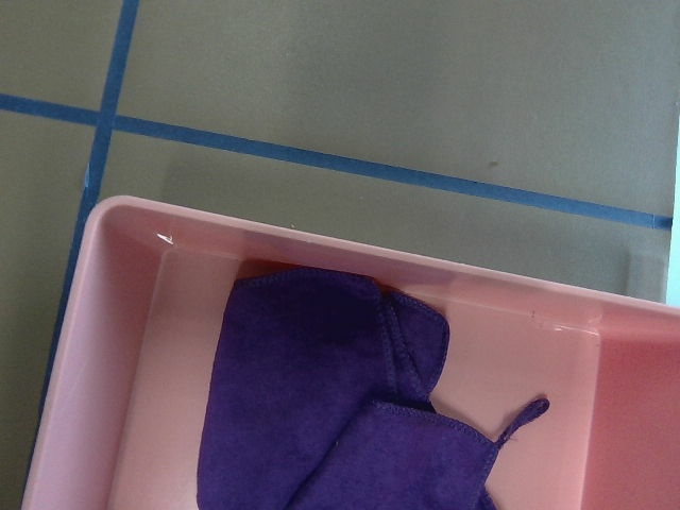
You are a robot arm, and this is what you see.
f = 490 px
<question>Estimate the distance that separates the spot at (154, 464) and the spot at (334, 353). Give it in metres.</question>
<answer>Somewhere around 0.128m.</answer>
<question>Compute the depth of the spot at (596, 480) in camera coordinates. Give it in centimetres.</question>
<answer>Its depth is about 32.4cm.</answer>
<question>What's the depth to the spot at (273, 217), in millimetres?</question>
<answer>Estimated at 324mm.</answer>
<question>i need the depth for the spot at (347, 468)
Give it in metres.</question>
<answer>Roughly 0.295m from the viewpoint.</answer>
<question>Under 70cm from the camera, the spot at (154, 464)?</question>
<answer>Yes.</answer>
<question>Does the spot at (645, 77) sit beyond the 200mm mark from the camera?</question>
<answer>Yes.</answer>
